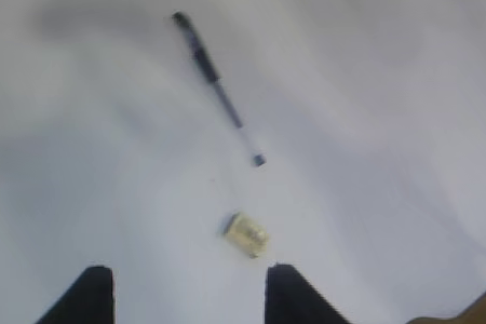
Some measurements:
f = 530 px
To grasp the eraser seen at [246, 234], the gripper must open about 2.6 cm.
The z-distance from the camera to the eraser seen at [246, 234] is 42.4 cm.
